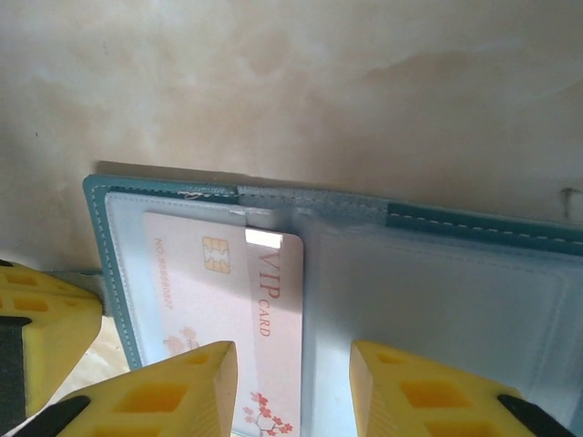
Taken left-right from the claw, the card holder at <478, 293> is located 4.5 centimeters to the right.
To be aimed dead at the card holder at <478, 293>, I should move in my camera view up.
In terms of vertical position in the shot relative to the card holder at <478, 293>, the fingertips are further down.
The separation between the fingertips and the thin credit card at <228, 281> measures 3.3 centimeters.
